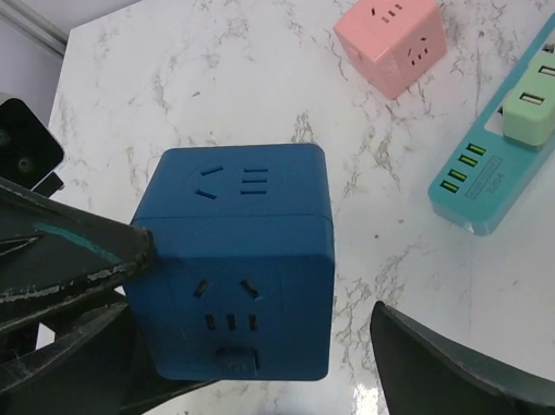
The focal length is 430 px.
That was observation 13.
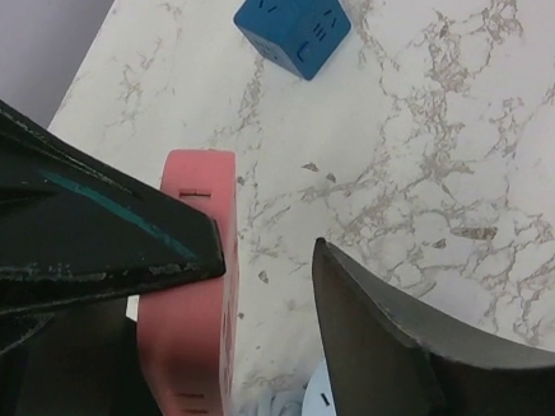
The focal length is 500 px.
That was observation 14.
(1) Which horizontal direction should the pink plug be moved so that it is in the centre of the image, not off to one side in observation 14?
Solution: right
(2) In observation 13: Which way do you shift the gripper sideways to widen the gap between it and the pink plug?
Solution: left
